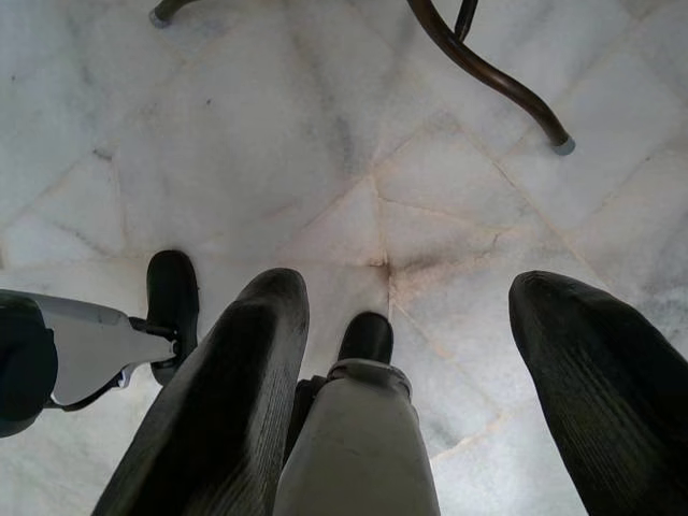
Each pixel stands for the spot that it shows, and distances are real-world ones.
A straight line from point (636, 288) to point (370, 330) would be 383 millimeters long.
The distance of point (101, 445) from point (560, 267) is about 738 millimeters.
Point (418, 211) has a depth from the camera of 624 millimeters.
